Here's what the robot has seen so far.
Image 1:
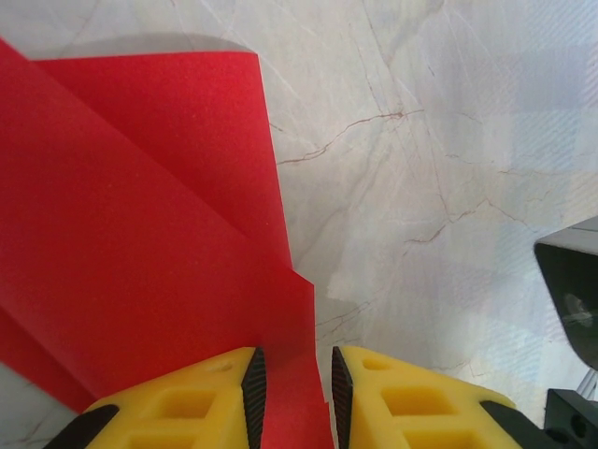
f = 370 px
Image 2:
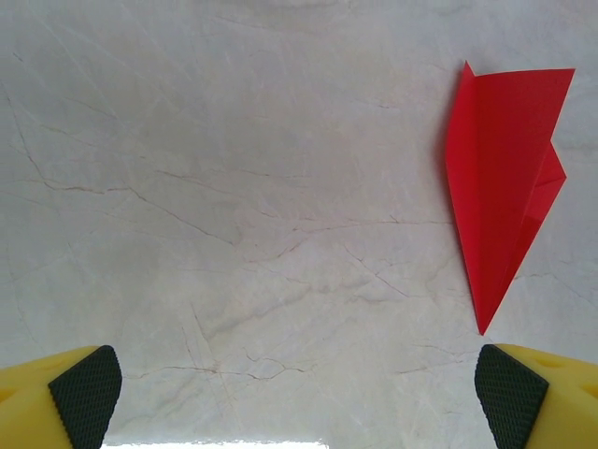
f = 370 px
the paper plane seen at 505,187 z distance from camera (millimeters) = 266
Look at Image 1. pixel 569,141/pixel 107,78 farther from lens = pixel 569,141
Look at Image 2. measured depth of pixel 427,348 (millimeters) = 250
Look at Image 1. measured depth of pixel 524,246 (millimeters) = 223
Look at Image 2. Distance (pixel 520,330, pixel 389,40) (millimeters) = 246
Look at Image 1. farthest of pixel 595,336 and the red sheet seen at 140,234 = pixel 595,336
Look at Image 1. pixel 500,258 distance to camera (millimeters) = 199
